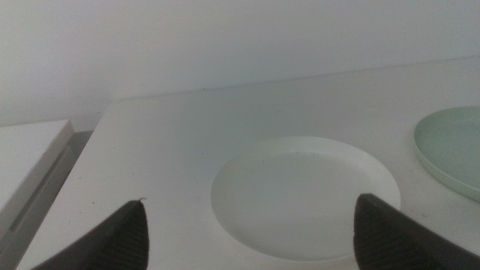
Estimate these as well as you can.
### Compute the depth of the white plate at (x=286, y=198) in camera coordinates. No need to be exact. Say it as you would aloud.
Thirty-five centimetres.

